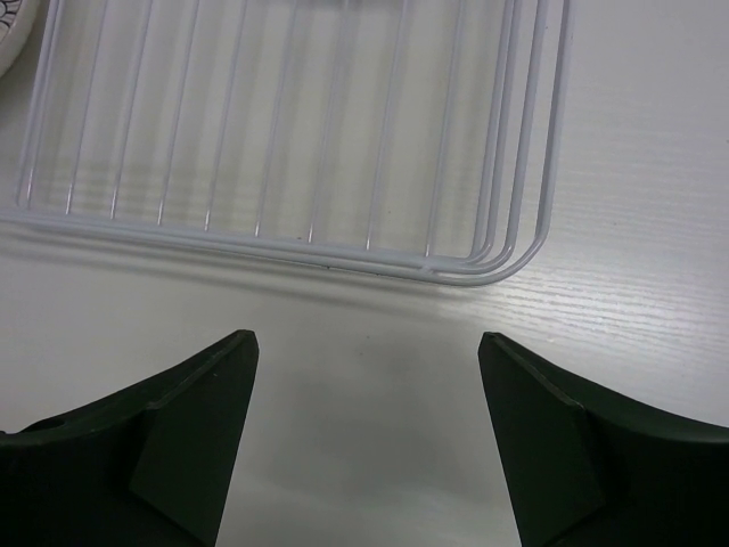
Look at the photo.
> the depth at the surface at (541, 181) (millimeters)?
approx. 230 millimeters
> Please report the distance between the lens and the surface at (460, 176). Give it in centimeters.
approx. 24 centimeters
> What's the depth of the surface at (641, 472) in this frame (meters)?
approx. 0.06 meters
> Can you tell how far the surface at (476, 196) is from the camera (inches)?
approx. 9 inches
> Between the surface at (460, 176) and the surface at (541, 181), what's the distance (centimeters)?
approx. 4 centimeters
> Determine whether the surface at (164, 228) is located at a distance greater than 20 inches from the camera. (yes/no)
no
